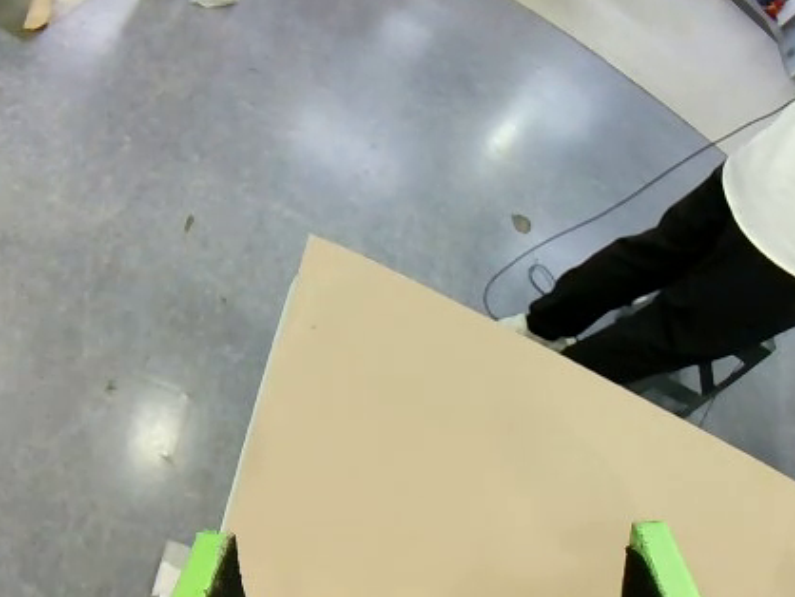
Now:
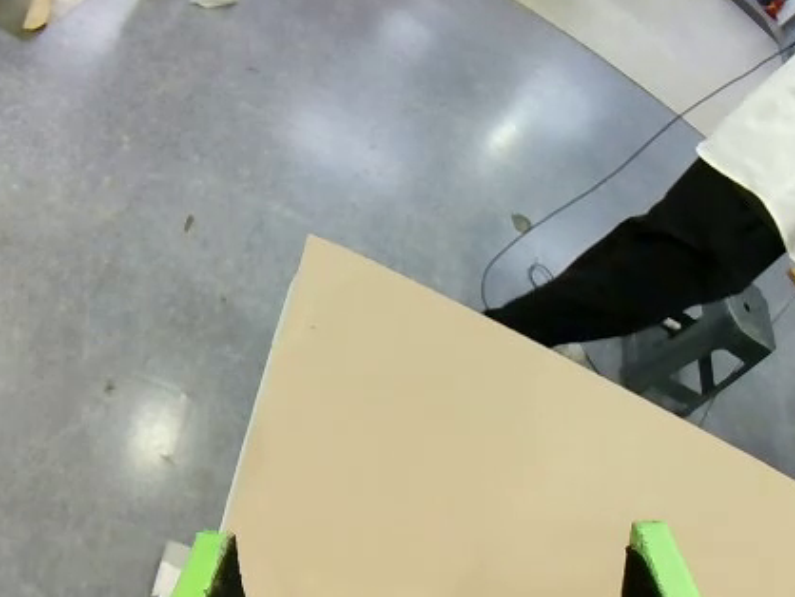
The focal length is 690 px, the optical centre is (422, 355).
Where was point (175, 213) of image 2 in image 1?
[176, 214]
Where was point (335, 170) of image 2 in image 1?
[336, 170]
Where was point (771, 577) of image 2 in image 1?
[771, 577]
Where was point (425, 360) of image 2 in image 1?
[425, 360]
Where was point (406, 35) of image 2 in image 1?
[406, 35]
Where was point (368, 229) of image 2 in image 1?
[368, 229]
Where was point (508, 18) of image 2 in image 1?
[509, 18]
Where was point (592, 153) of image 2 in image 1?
[592, 153]
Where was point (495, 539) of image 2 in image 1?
[496, 539]
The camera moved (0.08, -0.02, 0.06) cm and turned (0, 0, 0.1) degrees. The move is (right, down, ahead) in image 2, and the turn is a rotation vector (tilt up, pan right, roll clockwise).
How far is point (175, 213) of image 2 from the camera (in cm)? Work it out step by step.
Same point in image 1: (176, 214)
Lens distortion: too large to triangulate
Estimated depth: about 146.0 cm
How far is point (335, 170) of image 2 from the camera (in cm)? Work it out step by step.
Same point in image 1: (336, 170)
Lens distortion: small
Corrected for the turn = (336, 170) rotated by (0, 0, -0.1) degrees = (336, 170)
Disparity in x = 336 - 335 = 1 px, too small to triangulate
Estimated depth: about 179.2 cm
